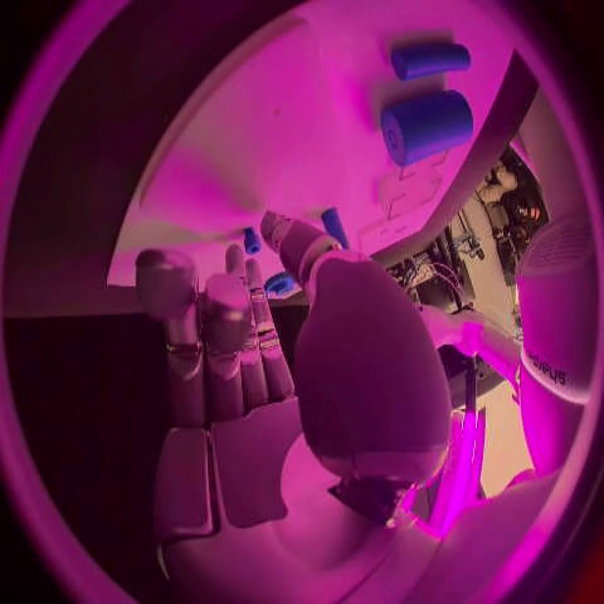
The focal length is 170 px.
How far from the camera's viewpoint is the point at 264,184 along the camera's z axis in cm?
11.1

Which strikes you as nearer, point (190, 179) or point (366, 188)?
point (190, 179)

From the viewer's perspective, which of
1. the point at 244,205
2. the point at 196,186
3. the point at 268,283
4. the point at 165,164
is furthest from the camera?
the point at 268,283

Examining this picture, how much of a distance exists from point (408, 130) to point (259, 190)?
4.14 inches

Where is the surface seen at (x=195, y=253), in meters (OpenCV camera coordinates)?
(-0.099, -0.036, 0.145)

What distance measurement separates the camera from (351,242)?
25.7cm

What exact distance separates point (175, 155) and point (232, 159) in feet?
0.11

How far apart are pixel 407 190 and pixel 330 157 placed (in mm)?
97

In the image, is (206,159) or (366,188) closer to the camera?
(206,159)

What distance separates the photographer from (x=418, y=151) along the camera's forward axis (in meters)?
0.08

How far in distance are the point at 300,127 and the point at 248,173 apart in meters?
0.04

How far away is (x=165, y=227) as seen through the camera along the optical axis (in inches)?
3.94

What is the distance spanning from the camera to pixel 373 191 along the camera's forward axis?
0.516ft

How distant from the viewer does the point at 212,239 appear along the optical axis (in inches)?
5.49

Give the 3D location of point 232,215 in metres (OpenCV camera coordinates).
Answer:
(-0.053, -0.055, 0.125)

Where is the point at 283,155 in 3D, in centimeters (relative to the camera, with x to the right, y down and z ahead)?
(-0.9, -7.5, 9.4)

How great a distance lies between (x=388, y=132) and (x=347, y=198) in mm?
74

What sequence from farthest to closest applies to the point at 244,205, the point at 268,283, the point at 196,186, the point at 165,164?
the point at 268,283 → the point at 244,205 → the point at 196,186 → the point at 165,164

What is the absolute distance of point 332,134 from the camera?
0.09 metres

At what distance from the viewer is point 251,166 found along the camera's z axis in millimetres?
93

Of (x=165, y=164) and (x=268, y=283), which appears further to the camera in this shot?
(x=268, y=283)

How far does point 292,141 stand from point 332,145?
0.098 feet

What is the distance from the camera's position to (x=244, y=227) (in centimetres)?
14.4
